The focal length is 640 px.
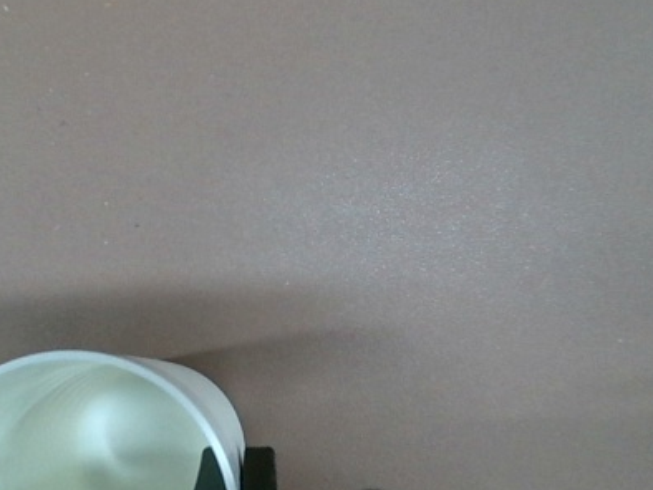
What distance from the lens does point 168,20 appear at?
211 mm

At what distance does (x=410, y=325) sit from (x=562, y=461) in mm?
66

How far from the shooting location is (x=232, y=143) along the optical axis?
21.1 cm

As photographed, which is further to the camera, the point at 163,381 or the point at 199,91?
the point at 199,91

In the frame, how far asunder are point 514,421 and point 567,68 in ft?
0.387

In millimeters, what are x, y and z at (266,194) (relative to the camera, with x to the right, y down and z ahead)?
(-20, -17, 210)

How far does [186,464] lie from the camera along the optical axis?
20.5 cm

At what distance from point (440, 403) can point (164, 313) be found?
0.308ft

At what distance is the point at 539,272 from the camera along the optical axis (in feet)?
0.706

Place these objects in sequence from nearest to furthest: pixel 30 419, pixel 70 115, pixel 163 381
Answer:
pixel 163 381 → pixel 30 419 → pixel 70 115

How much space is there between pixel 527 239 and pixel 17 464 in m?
0.169

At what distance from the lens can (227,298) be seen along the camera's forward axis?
20.8 cm

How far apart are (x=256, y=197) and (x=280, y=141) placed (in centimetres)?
2.0

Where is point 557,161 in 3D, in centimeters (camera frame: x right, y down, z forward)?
(7.6, -2.8, 21.8)

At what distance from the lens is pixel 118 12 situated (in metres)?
0.210

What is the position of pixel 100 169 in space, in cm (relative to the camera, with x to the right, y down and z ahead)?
(-7.5, -2.5, 20.7)

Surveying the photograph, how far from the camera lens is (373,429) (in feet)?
0.685

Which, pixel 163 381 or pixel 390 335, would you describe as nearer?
pixel 163 381

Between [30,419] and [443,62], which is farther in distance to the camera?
[443,62]

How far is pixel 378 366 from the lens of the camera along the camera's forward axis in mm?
210

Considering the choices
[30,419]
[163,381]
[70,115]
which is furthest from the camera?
[70,115]

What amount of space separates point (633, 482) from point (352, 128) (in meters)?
0.147

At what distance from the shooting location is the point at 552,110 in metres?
0.218
